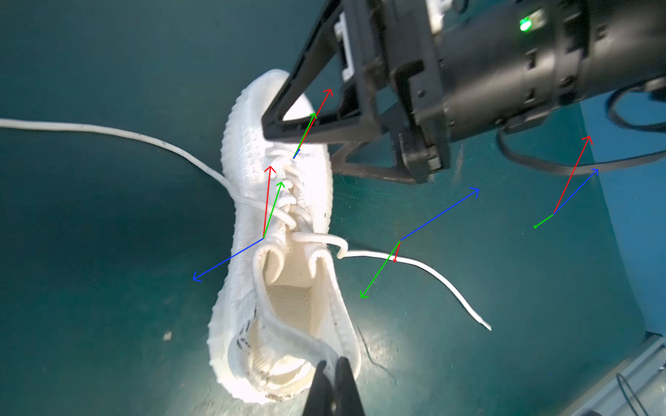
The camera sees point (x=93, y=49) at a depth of 20 centimeters.
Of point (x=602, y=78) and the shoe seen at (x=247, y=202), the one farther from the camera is the shoe seen at (x=247, y=202).
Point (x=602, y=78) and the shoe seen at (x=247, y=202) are 20 centimeters apart.
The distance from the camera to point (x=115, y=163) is 19 centimeters.
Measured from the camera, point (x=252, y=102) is 20 centimeters away.
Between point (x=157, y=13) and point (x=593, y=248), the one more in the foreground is point (x=157, y=13).
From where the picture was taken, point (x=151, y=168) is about 20 centimeters away.
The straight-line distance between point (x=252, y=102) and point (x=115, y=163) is 12 centimeters.
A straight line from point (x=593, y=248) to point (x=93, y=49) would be 63 centimeters long.
